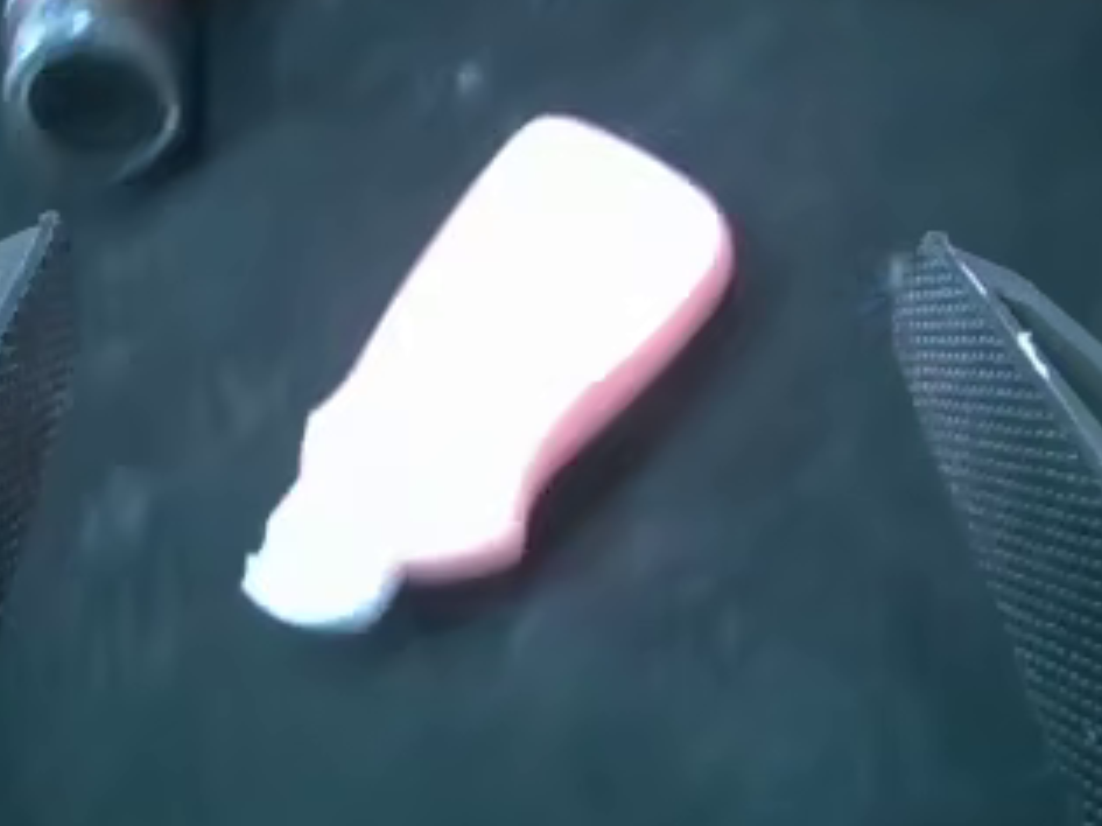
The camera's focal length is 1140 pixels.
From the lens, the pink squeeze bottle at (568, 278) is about 23.1 centimetres away.
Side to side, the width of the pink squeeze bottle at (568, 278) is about 4.9 centimetres.
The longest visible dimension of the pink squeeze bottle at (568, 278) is 11.8 centimetres.
